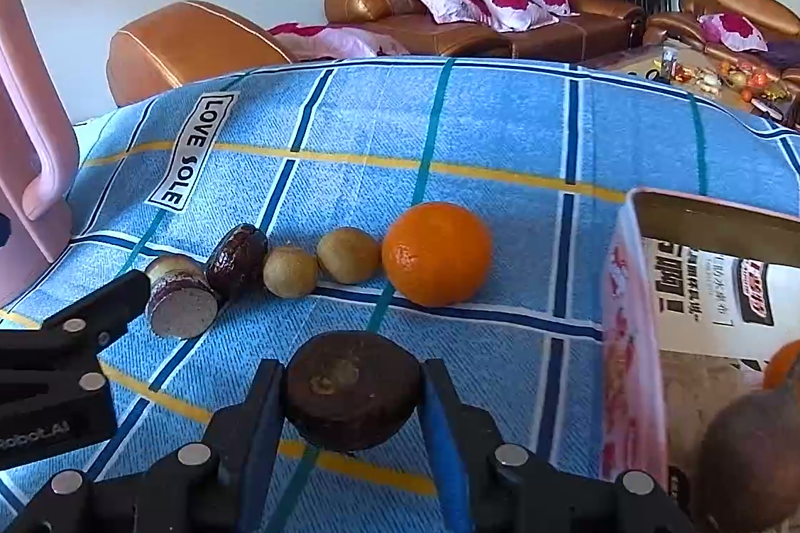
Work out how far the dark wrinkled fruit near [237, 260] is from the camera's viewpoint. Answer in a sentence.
The depth of the dark wrinkled fruit near [237, 260] is 0.192 metres.

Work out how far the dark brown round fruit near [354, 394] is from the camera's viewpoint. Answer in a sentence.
The depth of the dark brown round fruit near [354, 394] is 0.104 metres.

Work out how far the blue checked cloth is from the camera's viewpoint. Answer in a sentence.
The depth of the blue checked cloth is 0.223 metres.

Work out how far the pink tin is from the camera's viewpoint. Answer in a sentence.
The depth of the pink tin is 0.120 metres.

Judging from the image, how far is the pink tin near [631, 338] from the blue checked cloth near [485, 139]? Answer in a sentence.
Measured in 3D, the distance from the pink tin to the blue checked cloth is 0.139 metres.

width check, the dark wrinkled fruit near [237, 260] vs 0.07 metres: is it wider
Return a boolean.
False

